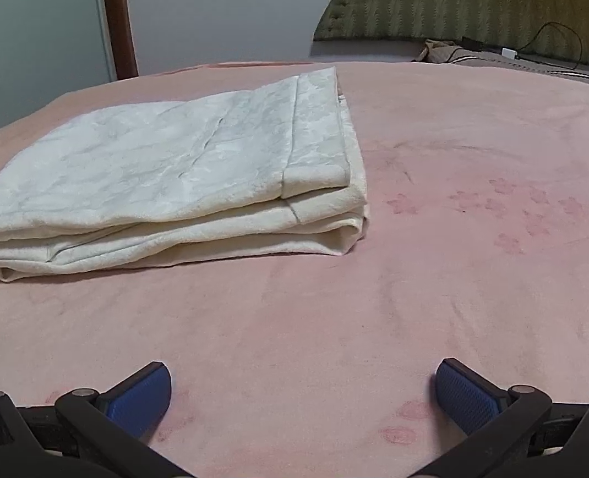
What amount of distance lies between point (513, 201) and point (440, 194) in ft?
0.171

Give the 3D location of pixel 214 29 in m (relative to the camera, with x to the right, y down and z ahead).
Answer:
(-0.293, -0.773, 1.370)

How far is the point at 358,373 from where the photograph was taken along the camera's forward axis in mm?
153

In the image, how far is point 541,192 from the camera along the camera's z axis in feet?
0.864

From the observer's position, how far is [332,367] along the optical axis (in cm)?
15.7

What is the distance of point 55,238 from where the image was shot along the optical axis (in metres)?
0.212

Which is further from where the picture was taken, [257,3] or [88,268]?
[257,3]

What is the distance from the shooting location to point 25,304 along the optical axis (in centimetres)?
20.5

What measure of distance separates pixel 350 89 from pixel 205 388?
46.9 cm

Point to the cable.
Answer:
[551, 39]

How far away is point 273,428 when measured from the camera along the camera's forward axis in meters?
0.135

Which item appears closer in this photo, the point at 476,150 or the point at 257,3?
the point at 476,150

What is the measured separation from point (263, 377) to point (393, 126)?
1.010 ft

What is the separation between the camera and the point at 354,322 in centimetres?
17.6

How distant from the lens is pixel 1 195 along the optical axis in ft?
0.786

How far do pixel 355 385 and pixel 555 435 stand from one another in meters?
0.085

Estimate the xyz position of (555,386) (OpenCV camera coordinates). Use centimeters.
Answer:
(10.2, 5.6, 13.1)

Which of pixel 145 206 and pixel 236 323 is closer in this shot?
pixel 236 323
